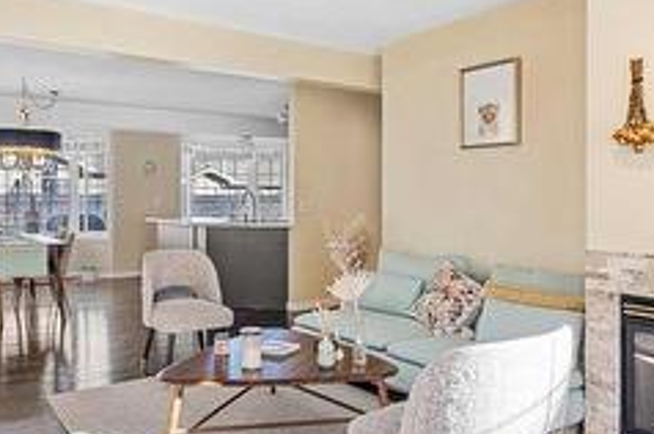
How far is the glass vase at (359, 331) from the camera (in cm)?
316.4
